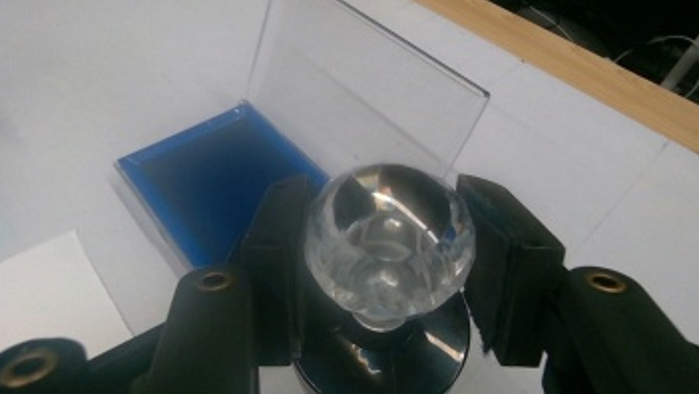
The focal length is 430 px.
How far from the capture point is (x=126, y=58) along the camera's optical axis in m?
0.319

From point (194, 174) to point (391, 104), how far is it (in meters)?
0.112

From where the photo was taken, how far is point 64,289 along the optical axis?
20.3 centimetres

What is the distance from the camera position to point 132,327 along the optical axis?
0.636 feet

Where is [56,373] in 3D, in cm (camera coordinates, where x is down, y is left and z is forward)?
(2.3, 3.8, 5.5)

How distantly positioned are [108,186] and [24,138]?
0.071m

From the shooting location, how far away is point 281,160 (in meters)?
0.245

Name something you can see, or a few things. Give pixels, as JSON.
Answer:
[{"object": "stamp", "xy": [387, 259]}]

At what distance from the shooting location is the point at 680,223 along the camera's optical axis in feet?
0.837

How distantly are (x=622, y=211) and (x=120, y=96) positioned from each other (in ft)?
1.081

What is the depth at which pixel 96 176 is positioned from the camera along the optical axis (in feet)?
0.814

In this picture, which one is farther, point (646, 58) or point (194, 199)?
point (646, 58)

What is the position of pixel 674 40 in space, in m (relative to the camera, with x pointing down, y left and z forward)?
(-0.505, -1.048, 1.394)

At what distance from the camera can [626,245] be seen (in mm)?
242

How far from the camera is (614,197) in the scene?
0.265 meters

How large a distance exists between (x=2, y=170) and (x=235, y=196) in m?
0.141

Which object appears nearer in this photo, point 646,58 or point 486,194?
point 486,194
